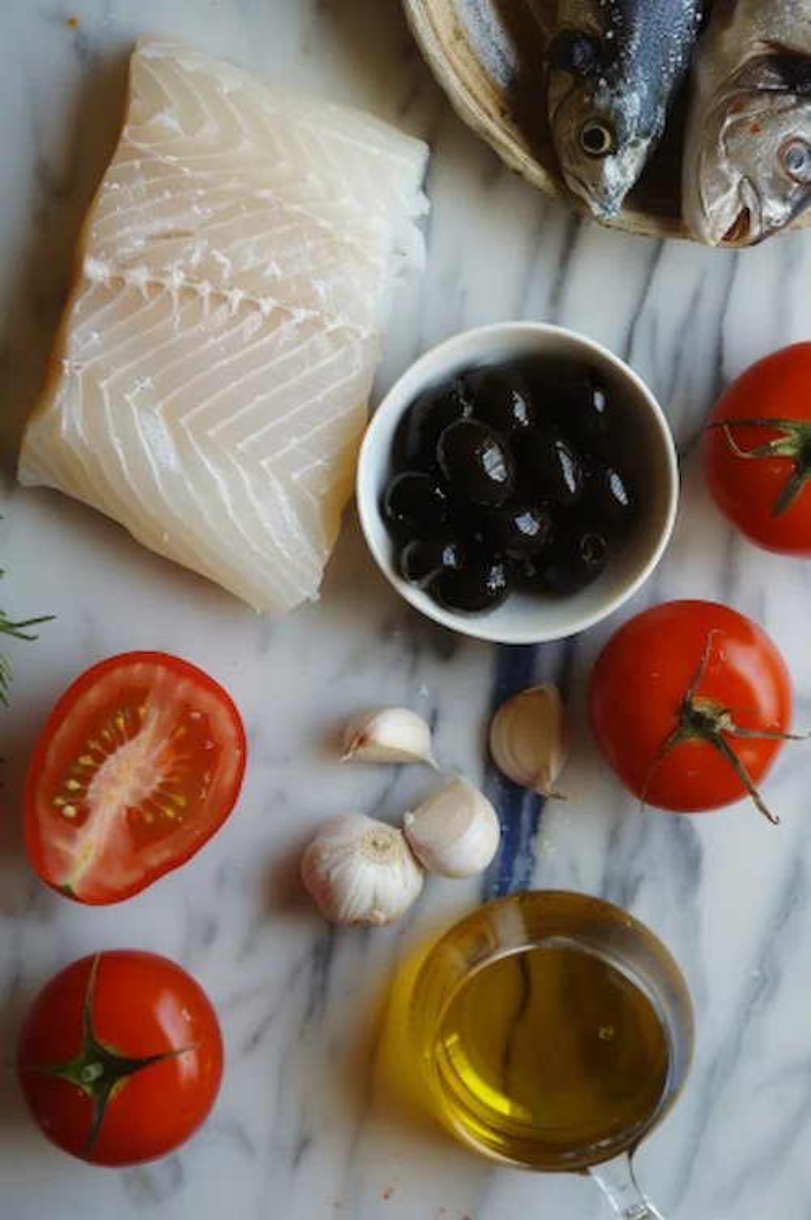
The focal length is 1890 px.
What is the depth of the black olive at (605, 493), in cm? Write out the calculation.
Endpoints: (609, 464), (609, 533)
True size ~ 2.0 cm
Size in the image = 533 - 464 = 69 px
Distance = focal length * true size / size in the image = 1890 * 2.0 / 69 = 54.8 cm
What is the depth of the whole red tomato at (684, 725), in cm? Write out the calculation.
Endpoints: (696, 600), (696, 813)
True size ~ 6.3 cm
Size in the image = 813 - 600 = 213 px
Distance = focal length * true size / size in the image = 1890 * 6.3 / 213 = 55.9 cm
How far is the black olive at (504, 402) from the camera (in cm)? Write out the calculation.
Endpoints: (506, 368), (506, 438)
True size ~ 2.0 cm
Size in the image = 438 - 368 = 70 px
Distance = focal length * true size / size in the image = 1890 * 2.0 / 70 = 54.0 cm
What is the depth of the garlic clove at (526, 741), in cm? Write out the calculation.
Endpoints: (541, 684), (546, 798)
True size ~ 3.6 cm
Size in the image = sqrt((546 - 541)**2 + (798 - 684)**2) = 114 px
Distance = focal length * true size / size in the image = 1890 * 3.6 / 114 = 59.7 cm
